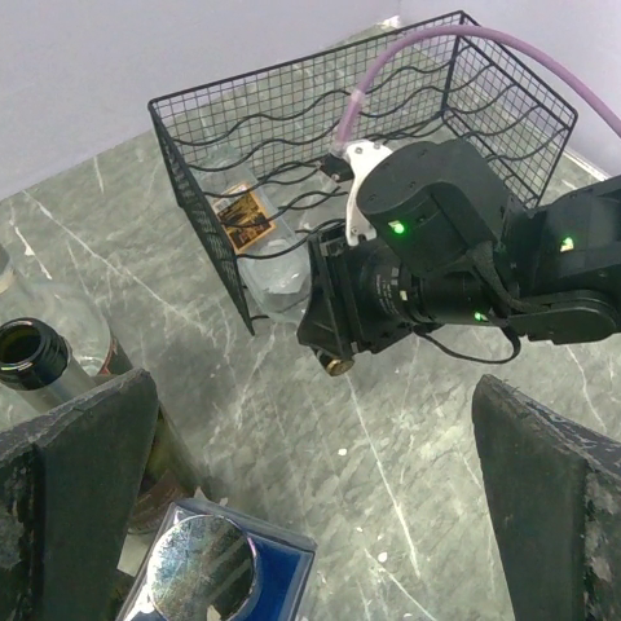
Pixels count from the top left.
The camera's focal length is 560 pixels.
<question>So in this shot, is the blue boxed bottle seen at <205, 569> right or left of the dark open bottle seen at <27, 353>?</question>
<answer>Right.</answer>
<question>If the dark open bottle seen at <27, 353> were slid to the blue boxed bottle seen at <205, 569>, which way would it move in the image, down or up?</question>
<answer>Down.</answer>
